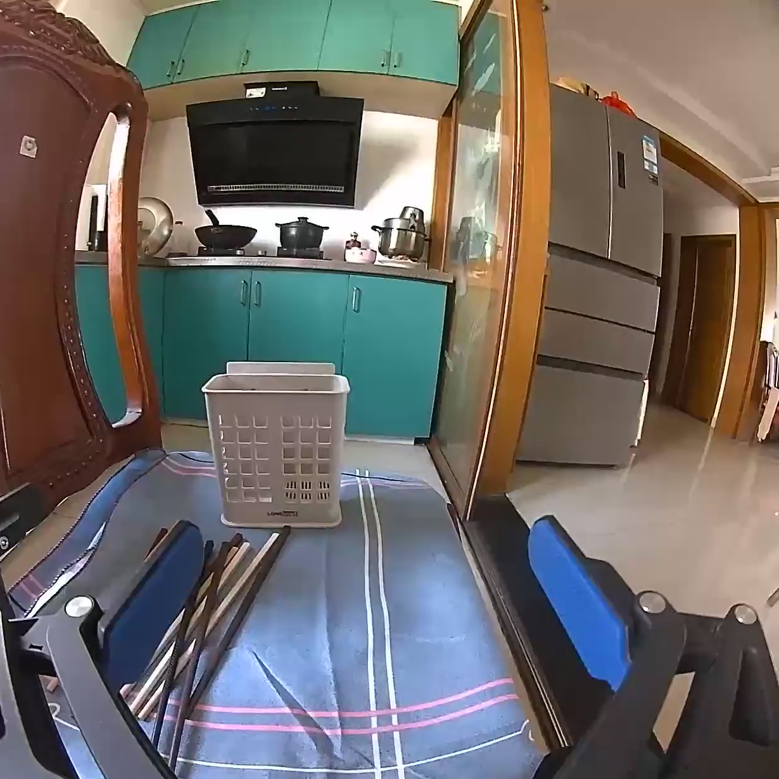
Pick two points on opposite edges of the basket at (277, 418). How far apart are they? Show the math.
Actual span ~ 13.2 cm
Opposite edges: (211, 445), (342, 445)
Apparent span = 342 - 211 = 131 px
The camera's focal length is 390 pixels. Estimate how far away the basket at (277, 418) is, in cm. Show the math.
Distance = focal length * actual span / apparent span = 390 * 13.2 / 131 = 39.3 cm
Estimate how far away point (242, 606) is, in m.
0.288
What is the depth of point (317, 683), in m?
0.221
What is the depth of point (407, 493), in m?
0.482
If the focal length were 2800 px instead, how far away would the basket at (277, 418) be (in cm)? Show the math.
Distance = focal length * actual span / apparent span = 2800 * 13.2 / 131 = 282.1 cm
